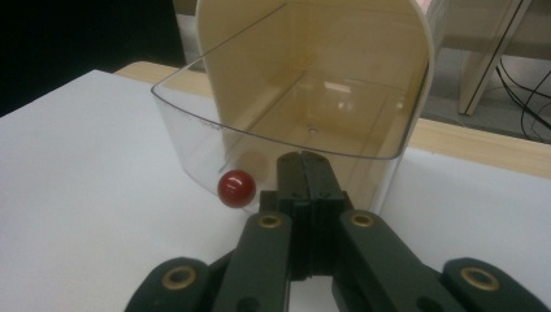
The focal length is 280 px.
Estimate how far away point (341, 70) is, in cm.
29.2
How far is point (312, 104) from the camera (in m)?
0.335
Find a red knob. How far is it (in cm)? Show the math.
Location: (237, 189)
Edges: (217, 188), (255, 188)
Size in the image = 255 - 217 = 38 px
Physical size: about 1.9 cm
Depth = focal length * physical size / size in the image = 280 * 1.9 / 38 = 14.0 cm
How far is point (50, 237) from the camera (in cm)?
27.6
